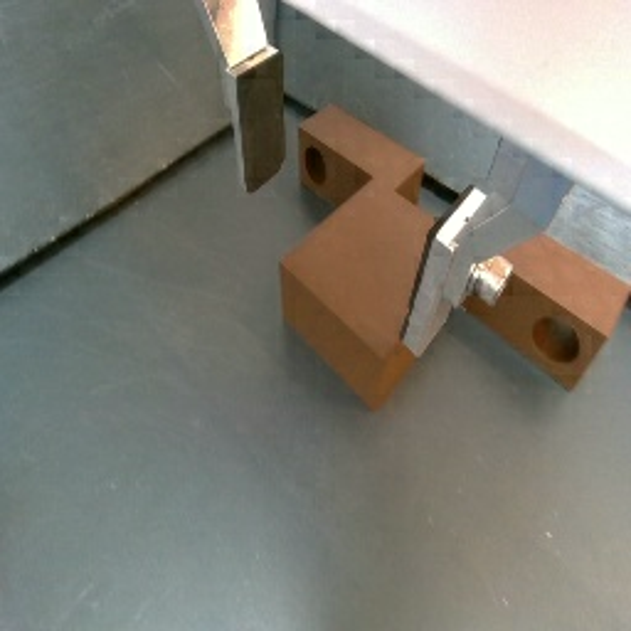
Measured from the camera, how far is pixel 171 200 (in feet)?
0.82

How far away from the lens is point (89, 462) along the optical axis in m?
0.16

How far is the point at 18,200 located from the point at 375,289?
0.20 m

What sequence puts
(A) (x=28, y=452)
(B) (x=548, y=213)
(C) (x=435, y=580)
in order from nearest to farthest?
1. (B) (x=548, y=213)
2. (C) (x=435, y=580)
3. (A) (x=28, y=452)

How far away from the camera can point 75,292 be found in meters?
0.21

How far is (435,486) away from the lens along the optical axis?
0.15m

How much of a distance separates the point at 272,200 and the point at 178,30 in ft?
0.37

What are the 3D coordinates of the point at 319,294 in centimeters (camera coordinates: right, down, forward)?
(0.5, -0.8, 16.5)

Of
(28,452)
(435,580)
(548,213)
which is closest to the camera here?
(548,213)

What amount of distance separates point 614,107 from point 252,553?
139 millimetres

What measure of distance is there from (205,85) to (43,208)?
0.12m

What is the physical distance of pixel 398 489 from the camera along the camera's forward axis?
154 mm

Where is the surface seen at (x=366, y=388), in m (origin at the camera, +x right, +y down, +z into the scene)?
(0.025, 0.023, 0.168)

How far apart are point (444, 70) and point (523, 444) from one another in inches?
5.39

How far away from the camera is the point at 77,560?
14.0 cm

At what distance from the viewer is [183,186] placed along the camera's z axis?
25.7cm

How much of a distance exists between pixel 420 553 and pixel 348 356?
6.3cm

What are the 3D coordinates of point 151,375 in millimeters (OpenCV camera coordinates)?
(-74, 20, 181)

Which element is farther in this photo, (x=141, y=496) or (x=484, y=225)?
(x=141, y=496)

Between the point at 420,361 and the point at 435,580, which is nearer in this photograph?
the point at 435,580

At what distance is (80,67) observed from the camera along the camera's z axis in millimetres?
229

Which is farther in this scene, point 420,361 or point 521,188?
point 420,361

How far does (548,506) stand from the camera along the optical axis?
150mm
